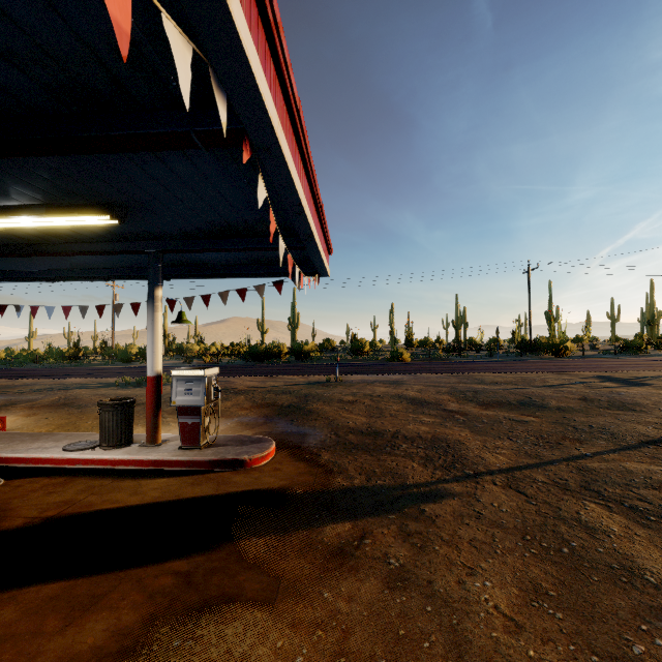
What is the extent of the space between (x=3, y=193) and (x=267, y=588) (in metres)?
5.97

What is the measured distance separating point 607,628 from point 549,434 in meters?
5.44

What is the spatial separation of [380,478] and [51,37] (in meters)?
6.04

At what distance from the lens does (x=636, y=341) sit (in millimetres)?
28078

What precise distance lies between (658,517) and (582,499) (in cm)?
74

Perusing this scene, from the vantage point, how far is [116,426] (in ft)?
20.9

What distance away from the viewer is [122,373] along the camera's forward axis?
1988cm

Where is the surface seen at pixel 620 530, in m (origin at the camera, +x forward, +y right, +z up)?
(3.80, 3.32, -2.29)

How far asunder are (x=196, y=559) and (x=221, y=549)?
0.27 m

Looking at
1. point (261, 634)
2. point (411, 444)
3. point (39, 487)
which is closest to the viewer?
point (261, 634)

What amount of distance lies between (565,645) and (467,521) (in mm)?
1595

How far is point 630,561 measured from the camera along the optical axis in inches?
130

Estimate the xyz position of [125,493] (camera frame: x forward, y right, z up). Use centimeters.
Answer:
(493, -306, -243)

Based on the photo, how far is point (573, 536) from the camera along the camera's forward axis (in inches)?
147

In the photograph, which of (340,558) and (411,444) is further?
(411,444)

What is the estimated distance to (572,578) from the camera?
10.2ft

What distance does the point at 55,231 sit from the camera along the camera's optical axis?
6.09 m

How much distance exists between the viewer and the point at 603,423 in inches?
309

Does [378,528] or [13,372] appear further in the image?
[13,372]

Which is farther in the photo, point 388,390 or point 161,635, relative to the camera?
point 388,390

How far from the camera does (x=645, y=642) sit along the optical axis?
2447 mm

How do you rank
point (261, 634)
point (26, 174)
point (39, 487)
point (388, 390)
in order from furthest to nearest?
point (388, 390), point (39, 487), point (26, 174), point (261, 634)

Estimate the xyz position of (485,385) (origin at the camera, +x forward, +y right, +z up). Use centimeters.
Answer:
(1319, 616, -216)
